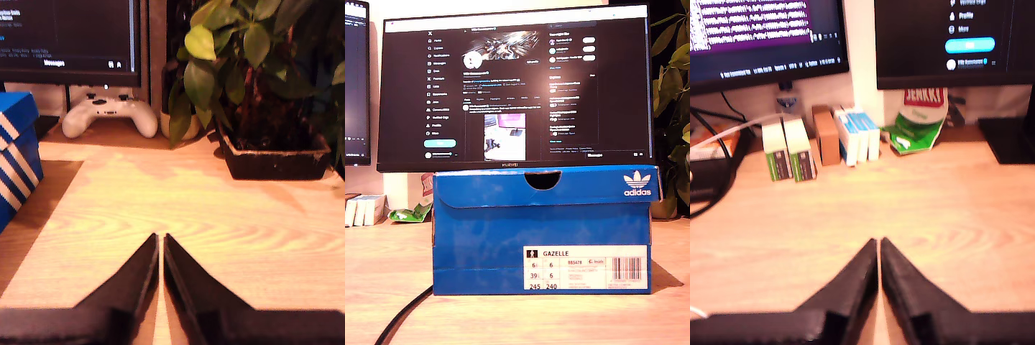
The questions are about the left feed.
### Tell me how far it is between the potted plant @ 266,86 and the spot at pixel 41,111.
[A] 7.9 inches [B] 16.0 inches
B

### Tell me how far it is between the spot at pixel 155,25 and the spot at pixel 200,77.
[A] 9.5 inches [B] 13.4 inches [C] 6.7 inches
C

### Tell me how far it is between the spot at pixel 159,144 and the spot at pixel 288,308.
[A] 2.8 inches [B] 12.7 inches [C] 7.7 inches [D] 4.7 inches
B

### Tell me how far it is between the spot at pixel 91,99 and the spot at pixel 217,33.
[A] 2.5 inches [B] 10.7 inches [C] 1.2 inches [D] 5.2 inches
B

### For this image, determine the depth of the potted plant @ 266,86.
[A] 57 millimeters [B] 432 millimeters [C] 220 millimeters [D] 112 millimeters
B

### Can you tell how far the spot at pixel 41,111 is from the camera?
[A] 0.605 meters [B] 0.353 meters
A

